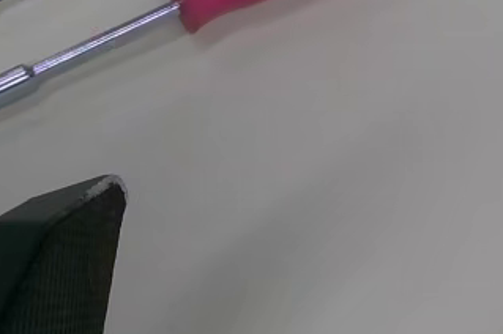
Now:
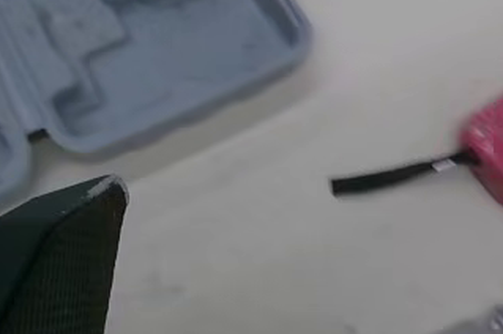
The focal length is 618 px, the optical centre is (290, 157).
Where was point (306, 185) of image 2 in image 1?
out of view
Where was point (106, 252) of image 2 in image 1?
on the gripper
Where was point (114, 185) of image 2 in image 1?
on the gripper
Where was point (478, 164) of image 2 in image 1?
out of view
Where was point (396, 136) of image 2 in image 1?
out of view
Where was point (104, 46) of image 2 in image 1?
out of view
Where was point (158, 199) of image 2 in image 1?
out of view
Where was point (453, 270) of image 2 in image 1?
out of view
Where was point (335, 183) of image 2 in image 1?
out of view
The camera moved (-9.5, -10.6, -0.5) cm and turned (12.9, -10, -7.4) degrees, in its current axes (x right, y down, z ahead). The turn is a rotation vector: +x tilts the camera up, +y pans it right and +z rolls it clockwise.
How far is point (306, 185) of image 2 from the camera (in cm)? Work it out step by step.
Same point in image 1: out of view, so can't triangulate
Estimated depth ≈ 26.4 cm
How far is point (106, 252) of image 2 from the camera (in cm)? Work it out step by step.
Same point in image 1: it moves with the camera, so can't triangulate
Estimated depth ≈ 9.2 cm
